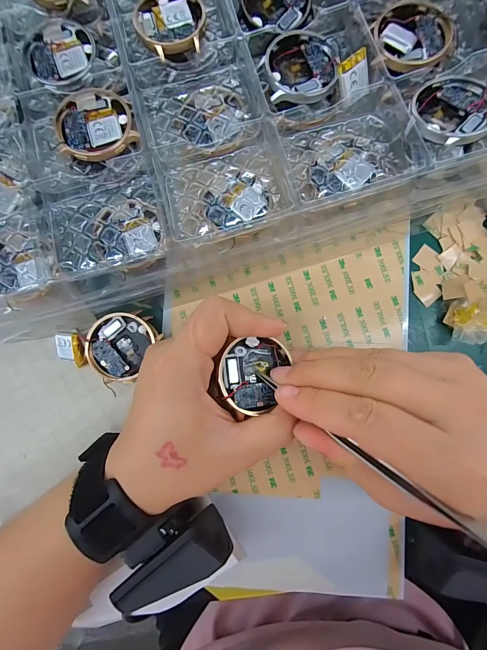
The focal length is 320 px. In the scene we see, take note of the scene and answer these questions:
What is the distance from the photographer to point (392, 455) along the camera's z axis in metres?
0.13

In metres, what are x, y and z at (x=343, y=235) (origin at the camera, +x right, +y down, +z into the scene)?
(0.071, -0.064, 0.225)

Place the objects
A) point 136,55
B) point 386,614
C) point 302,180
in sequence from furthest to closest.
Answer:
1. point 386,614
2. point 136,55
3. point 302,180

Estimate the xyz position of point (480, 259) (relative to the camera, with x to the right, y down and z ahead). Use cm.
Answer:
(16.4, -4.5, 22.0)

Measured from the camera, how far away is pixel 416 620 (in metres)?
0.29

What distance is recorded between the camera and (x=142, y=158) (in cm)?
19.2

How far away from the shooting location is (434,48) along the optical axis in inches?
7.45

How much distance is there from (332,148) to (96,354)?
0.19m

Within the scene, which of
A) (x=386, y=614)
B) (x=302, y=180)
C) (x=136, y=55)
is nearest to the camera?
(x=302, y=180)

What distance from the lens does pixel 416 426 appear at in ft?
0.42

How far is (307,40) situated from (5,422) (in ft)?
1.04

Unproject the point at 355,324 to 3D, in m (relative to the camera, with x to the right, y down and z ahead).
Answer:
(0.078, 0.000, 0.220)

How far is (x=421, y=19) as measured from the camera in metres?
0.19

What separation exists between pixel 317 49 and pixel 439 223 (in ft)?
0.45

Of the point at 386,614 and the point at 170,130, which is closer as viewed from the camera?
the point at 170,130

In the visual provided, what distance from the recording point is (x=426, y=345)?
220mm

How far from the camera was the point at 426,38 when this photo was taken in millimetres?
191

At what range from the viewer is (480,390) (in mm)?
136

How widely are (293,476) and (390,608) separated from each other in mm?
198

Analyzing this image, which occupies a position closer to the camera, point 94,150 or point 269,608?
point 94,150

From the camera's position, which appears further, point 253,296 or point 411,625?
point 411,625

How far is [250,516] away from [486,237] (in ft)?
0.82

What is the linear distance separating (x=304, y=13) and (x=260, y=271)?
16.1cm
